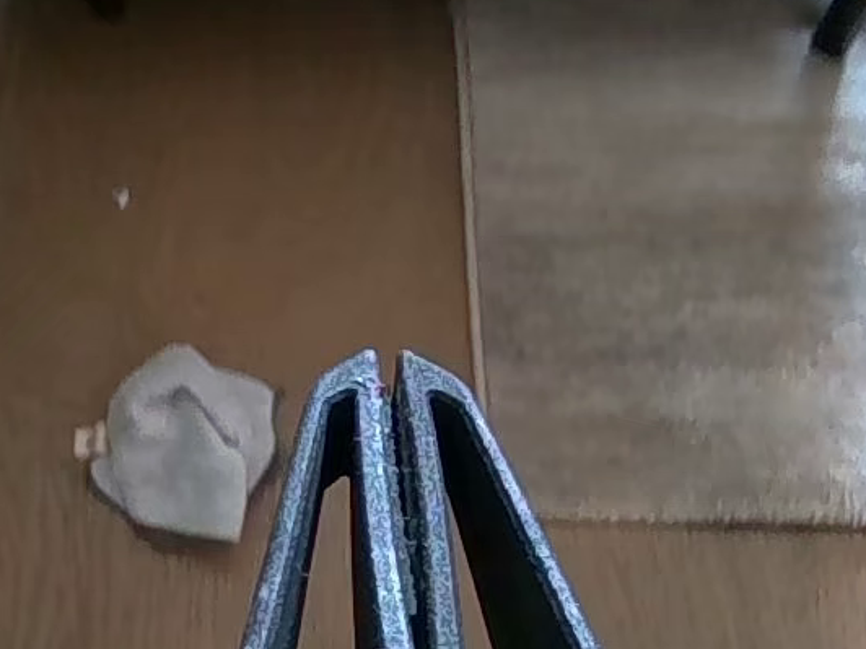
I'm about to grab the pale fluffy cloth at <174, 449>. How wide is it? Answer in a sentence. Width-wise, the pale fluffy cloth at <174, 449> comes in at 115 mm.
